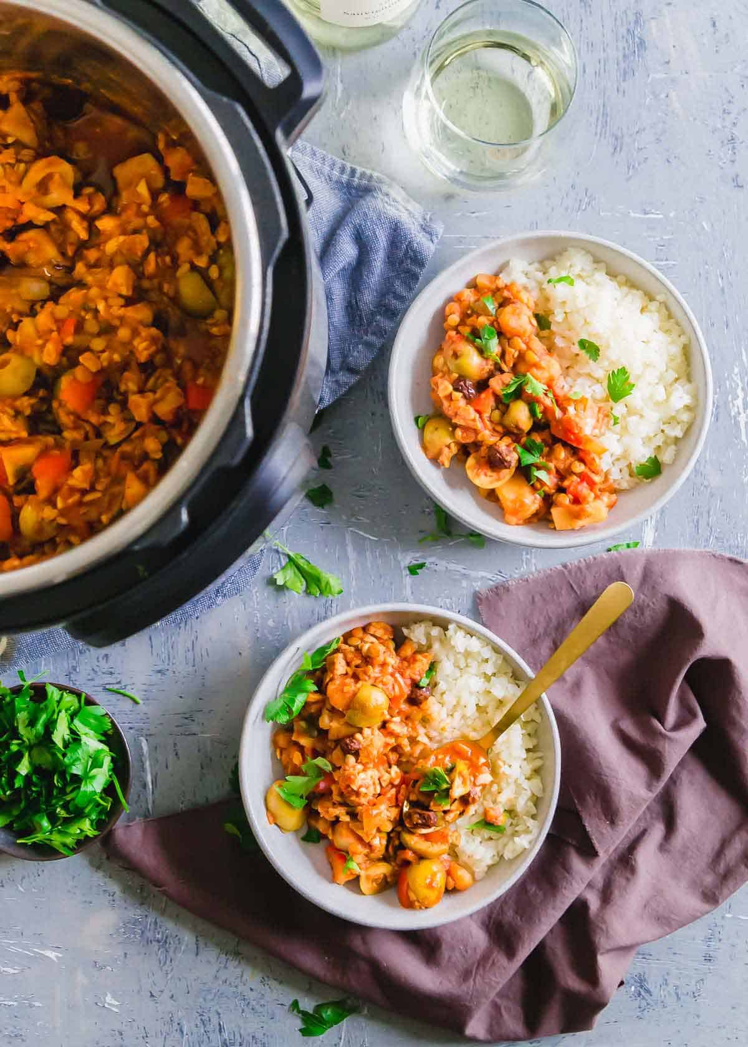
(1) Tell me how wide the white ceramic bowl at pixel (311, 857) is. Answer in mm. Tell me briefly.
Solution: Close to 163 mm.
(2) From where this photo was taken, how far away is the gold spoon (mm)? Tell me briefly.
Solution: Close to 791 mm.
(3) How far is the gold spoon at pixel (565, 654) to the white ceramic bowl at pixel (311, 857) (mm)? Tell me briefly.
Solution: Around 169 mm, point to point.
